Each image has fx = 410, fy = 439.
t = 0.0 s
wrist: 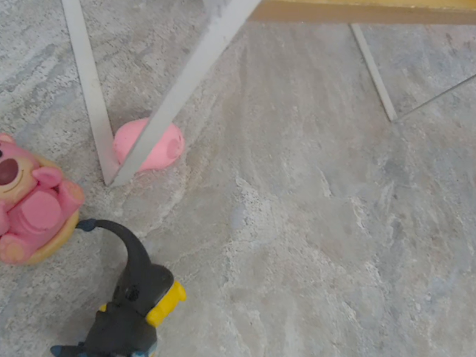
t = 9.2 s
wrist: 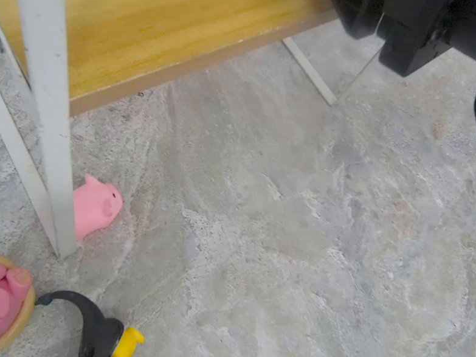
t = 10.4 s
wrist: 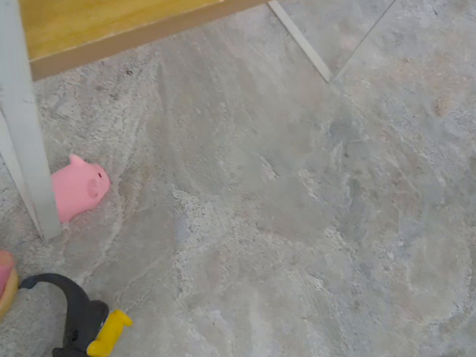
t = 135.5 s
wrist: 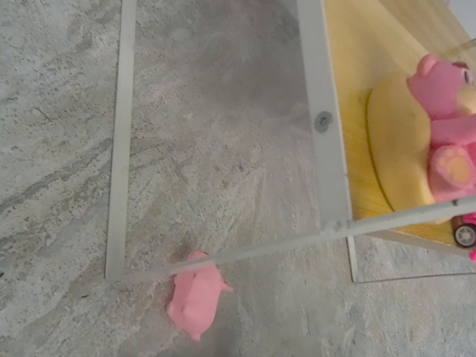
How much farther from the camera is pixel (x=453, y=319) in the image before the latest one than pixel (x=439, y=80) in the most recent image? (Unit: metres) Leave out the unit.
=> 0.183
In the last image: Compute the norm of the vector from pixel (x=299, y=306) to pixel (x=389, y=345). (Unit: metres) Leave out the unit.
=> 0.163
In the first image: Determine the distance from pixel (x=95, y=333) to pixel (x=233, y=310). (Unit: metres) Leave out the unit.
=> 0.096
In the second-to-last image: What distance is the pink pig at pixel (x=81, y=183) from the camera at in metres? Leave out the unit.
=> 0.265
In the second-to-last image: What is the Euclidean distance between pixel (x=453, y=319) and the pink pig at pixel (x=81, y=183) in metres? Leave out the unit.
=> 0.304
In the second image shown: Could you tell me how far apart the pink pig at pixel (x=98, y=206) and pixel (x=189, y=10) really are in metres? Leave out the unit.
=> 0.145
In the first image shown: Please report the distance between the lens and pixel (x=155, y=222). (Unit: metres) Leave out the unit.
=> 0.259
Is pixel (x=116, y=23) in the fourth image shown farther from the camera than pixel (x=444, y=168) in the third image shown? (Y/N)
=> N
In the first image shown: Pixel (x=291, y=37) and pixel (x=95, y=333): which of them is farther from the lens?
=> pixel (x=291, y=37)
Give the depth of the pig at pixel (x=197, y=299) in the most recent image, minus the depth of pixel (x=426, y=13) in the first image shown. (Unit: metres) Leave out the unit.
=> 0.088
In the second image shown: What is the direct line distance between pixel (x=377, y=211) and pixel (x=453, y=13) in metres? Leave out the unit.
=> 0.234
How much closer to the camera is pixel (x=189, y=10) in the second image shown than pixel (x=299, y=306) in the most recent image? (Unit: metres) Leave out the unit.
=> 0.176
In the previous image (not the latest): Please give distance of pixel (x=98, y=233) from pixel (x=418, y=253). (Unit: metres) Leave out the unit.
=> 0.261
